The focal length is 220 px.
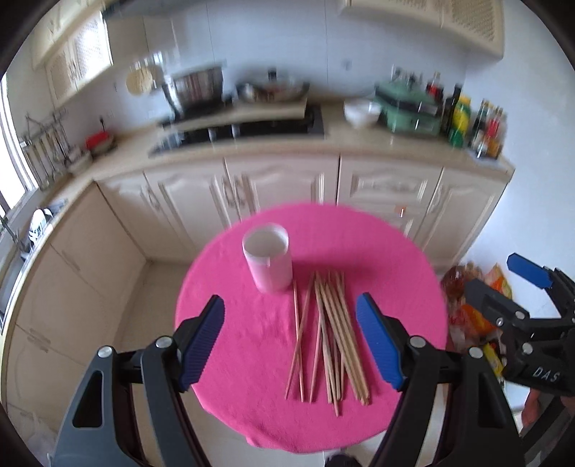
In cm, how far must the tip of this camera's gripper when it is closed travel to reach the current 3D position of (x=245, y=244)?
24.0

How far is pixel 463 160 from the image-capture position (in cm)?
57.5

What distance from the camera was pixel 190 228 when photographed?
0.957 m

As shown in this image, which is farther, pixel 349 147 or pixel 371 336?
pixel 349 147

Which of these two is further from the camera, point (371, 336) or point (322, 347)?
point (322, 347)

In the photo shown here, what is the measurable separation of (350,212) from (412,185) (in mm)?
334

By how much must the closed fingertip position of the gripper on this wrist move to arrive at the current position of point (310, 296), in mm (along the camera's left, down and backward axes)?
(-37, 65, -259)

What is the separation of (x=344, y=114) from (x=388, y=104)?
241 mm

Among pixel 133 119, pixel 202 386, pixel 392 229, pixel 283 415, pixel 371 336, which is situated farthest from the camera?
pixel 133 119

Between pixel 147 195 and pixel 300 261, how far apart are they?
781 millimetres

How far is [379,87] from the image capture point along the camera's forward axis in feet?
2.200

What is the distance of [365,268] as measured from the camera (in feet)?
1.379

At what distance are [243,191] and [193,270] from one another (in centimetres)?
40.8

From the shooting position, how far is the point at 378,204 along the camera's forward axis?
758mm

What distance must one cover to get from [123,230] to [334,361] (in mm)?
1276

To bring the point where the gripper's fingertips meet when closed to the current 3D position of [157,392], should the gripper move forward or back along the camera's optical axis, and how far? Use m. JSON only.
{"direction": "back", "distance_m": 0.079}

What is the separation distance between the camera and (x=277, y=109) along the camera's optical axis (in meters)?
0.675

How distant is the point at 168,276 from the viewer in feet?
4.146

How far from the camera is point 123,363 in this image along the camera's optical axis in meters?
0.065

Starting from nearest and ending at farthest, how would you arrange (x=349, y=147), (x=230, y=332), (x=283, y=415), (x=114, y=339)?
(x=283, y=415) → (x=230, y=332) → (x=349, y=147) → (x=114, y=339)

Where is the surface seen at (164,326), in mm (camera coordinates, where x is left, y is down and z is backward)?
(708, 481, -1039)

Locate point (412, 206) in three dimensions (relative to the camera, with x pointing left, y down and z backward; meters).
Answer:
(-0.462, -0.130, -0.739)

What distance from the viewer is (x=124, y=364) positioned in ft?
0.211

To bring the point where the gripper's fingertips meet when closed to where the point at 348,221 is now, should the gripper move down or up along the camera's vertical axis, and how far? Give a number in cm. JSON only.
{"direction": "up", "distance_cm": 8.1}

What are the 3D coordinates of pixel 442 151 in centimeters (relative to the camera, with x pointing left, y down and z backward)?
(-55.2, -32.2, -60.9)

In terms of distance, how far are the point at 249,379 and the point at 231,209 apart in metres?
0.666

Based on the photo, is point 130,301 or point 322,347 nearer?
point 322,347
